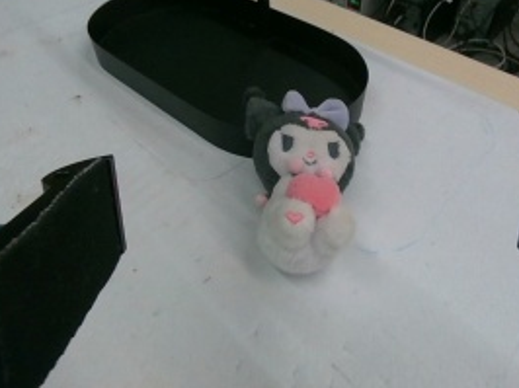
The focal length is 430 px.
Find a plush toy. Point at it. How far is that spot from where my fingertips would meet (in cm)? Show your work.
Where the fingertips would meet: at (308, 178), depth ≈ 11.2 cm
Plush toy: at (303, 176), depth ≈ 23.4 cm
Ahead = object depth - fingertip depth = 23.4 - 11.2 = 12.2 cm
Right of the fingertips ≈ 0.7 cm
Down from the fingertips ≈ 0.6 cm
Total distance = √(ahead² + right² + down²) = √(12.2² + 0.7² + 0.6²) = 12.2 cm
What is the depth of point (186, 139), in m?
0.34
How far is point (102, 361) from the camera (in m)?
0.21
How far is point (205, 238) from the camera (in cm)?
26.8
